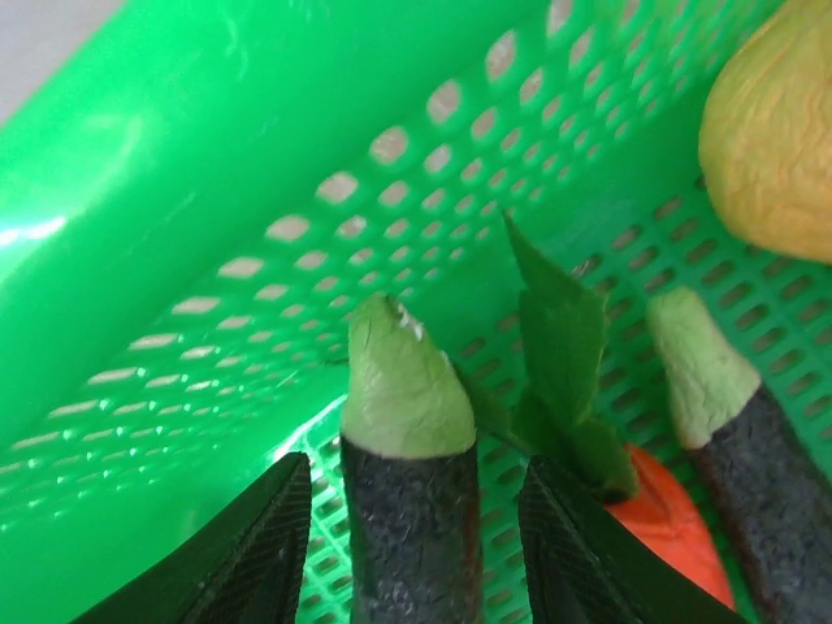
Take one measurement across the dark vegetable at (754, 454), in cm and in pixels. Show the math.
Real size ≈ 2.0 cm
Edges: (703, 478), (795, 435)
Apparent size = √((795 − 703)² + (478 − 435)²) = 102 px
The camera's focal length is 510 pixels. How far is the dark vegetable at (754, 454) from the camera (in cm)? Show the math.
Depth = focal length × real size / apparent size = 510 × 2.0 / 102 = 10.0 cm
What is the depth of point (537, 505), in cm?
8.8
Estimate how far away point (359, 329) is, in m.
0.088
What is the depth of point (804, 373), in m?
0.123
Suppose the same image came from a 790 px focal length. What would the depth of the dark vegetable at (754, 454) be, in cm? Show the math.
Depth = focal length × real size / apparent size = 790 × 2.0 / 102 = 15.5 cm
